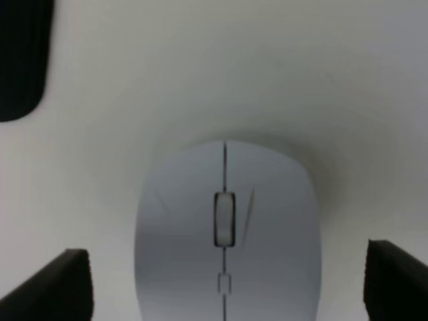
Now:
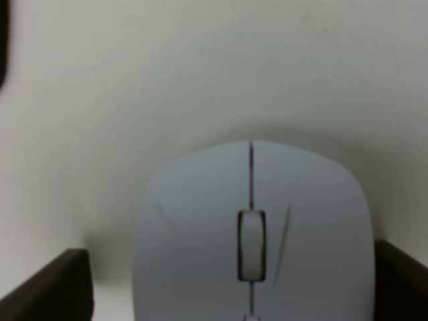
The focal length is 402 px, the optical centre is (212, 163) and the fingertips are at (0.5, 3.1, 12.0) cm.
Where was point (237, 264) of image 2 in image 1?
[213, 233]
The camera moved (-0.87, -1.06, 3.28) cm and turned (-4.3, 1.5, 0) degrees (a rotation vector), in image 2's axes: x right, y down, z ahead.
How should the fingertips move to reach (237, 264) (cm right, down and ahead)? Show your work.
Match in image 1: (213, 233)
Lens distortion: small
Corrected for the turn = (213, 233) rotated by (4.3, -1.5, 0) degrees = (203, 202)
Disparity in y = 202 - 264 = -62 px
Pixels from centre = 202 - 163 = 39 px
Depth = (focal length * move down - pixels from centre * move ahead) / disparity = (402 * (-1.06) - 39 * 3.28) / (-62) = (-426.12 - 127.92) / (-62) = -554.04 / (-62) = 8.9 cm
Right of the camera = (x - centre x) * depth / focal length = (237 - 212) * 8.9 / 402 = 0.6 cm
Down from the camera = (y - centre y) * depth / focal length = (264 - 163) * 8.9 / 402 = 2.2 cm
From the fingertips = (right, down, depth) - fingertips = (0.6, 2.2, 8.9) - (0.5, 3.1, 12.0) = (0.1, -0.9, -3.1) cm
Would closing now pinch that exact spot? no
